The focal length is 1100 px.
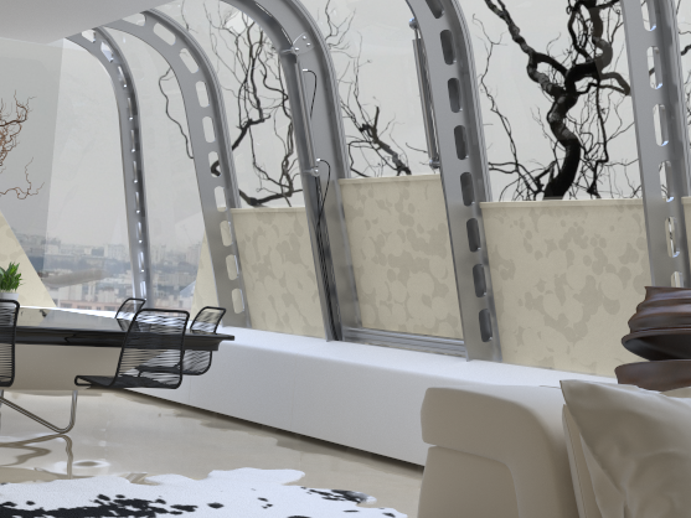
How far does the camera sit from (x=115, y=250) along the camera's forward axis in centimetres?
1094

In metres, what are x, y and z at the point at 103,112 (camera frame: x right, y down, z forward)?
(-2.28, -1.39, 10.53)

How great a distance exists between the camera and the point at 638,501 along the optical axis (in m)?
2.44

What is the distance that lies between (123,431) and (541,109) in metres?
3.66

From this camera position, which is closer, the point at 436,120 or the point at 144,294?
the point at 436,120

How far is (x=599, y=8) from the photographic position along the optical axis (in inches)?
234

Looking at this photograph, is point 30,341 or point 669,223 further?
point 30,341

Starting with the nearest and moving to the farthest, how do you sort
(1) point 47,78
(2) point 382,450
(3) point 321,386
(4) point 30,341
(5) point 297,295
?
(4) point 30,341 → (2) point 382,450 → (3) point 321,386 → (5) point 297,295 → (1) point 47,78

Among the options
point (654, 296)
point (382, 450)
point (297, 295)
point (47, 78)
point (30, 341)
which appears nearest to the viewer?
point (654, 296)

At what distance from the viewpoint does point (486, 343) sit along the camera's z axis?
7.06m

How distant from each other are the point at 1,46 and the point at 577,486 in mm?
8498

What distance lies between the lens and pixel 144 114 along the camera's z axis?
10.5 metres

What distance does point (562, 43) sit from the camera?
6230 mm

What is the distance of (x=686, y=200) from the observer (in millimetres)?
5664

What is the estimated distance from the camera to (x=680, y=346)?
200 inches

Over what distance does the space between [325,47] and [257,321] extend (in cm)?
262

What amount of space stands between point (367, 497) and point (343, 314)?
2.49 meters

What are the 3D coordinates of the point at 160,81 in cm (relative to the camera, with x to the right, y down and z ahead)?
(-166, -160, 1000)

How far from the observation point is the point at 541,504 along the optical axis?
2699 millimetres

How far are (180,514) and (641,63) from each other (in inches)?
125

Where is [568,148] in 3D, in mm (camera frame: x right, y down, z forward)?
(1298, -645, 6344)

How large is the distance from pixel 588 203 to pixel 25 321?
3463mm

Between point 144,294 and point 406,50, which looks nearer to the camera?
point 406,50
